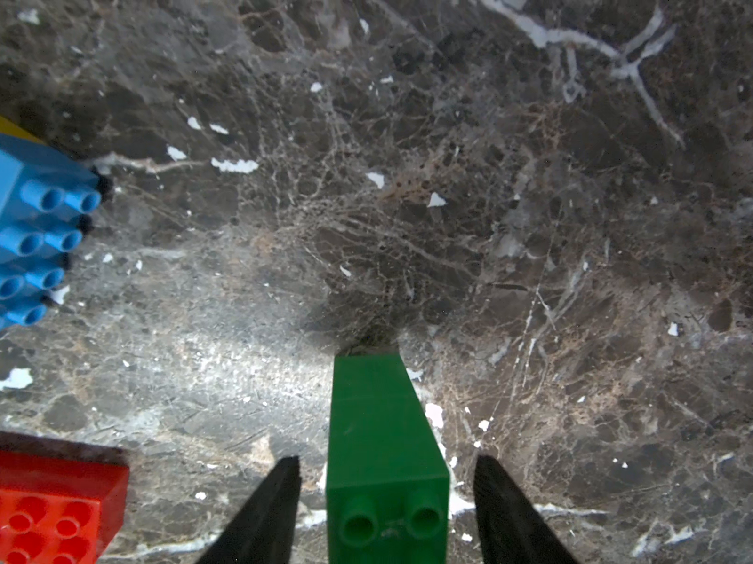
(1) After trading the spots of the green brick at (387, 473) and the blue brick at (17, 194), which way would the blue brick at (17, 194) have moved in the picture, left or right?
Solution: Right
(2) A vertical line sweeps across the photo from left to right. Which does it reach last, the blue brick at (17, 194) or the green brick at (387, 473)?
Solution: The green brick
